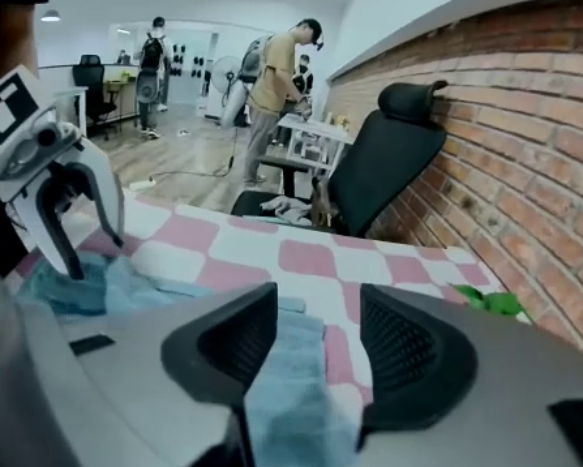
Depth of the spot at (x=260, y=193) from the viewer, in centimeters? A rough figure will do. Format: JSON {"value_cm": 102}
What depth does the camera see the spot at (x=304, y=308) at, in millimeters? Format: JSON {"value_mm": 230}
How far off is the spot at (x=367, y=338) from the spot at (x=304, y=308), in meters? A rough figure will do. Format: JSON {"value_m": 0.14}
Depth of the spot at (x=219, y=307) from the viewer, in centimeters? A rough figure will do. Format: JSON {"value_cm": 8}
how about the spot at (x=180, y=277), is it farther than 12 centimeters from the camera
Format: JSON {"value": true}
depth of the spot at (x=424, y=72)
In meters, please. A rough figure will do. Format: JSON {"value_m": 0.56}
